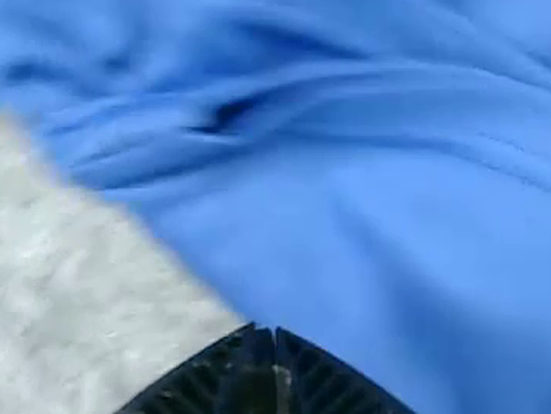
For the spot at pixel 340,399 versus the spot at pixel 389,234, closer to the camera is the spot at pixel 340,399.
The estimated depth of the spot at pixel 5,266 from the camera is 19 centimeters.
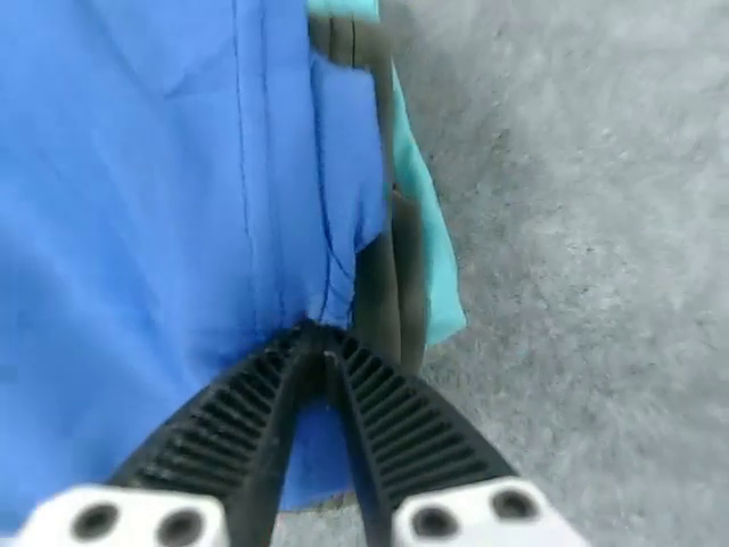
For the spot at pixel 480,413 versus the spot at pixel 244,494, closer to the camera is the spot at pixel 244,494.
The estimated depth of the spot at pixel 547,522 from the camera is 7 centimeters.
